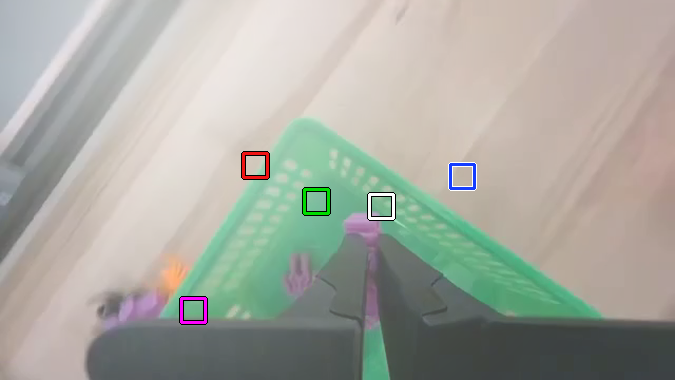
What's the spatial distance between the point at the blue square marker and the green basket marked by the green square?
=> 8 centimeters
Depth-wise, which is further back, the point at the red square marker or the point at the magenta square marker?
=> The point at the red square marker
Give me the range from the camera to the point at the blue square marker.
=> 19 centimeters
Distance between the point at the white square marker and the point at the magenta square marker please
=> 10 centimeters
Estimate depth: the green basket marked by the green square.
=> 19 centimeters
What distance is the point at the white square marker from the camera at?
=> 18 centimeters
